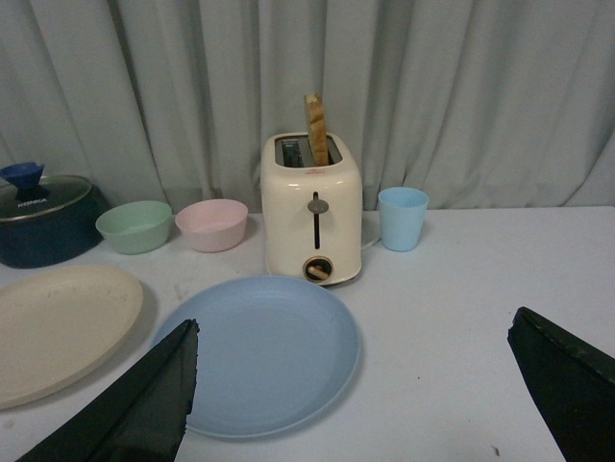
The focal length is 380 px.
Prompt: please estimate depth for the light blue cup located at (x=402, y=218)
Report lengths in centimeters.
Response: ~57.2 cm.

Prompt: The surface at (x=193, y=139) is how far from the camera, in centimeters?
Response: ~61.4 cm.

Prompt: Is the surface at (x=385, y=405) farther from the camera than the surface at (x=350, y=331), or is it the other way around?
Response: The surface at (x=350, y=331).

Prompt: At what distance from the camera does the surface at (x=347, y=302) appear, in centimeters?
Response: ~50.5 cm.

Prompt: How far do you reckon the surface at (x=350, y=331) is from the light blue cup located at (x=402, y=218), in centimeters?
Response: ~21.5 cm.

Prompt: The surface at (x=293, y=153): more than 31 cm from the lens or not?
Response: Yep.

